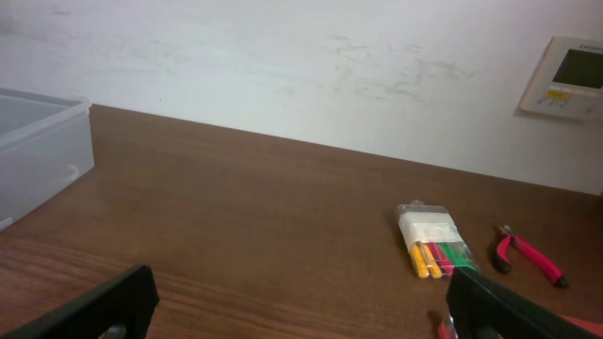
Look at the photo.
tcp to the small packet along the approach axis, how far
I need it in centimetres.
20.8 centimeters.
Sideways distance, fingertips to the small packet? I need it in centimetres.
Right 15.9 centimeters.
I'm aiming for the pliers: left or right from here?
Right.
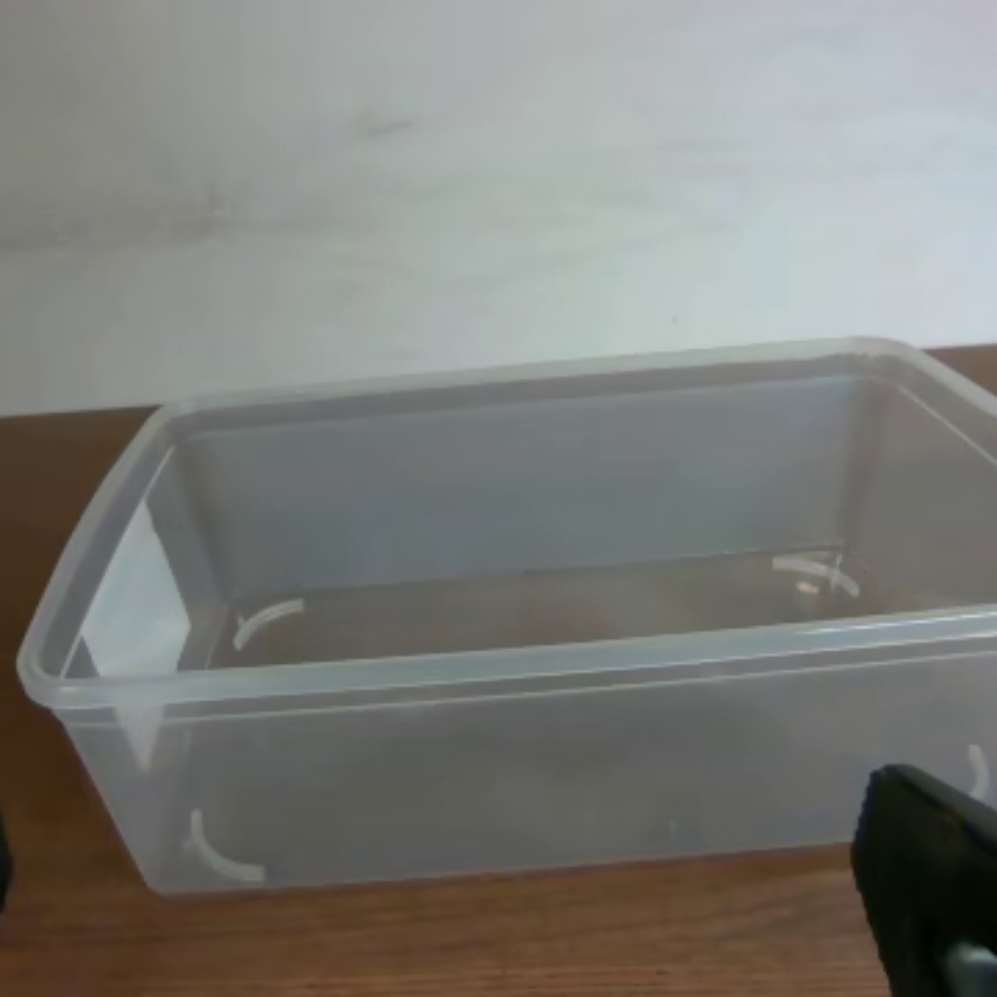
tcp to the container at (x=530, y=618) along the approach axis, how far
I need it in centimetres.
26.0 centimeters.
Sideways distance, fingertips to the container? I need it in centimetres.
Right 4.1 centimeters.
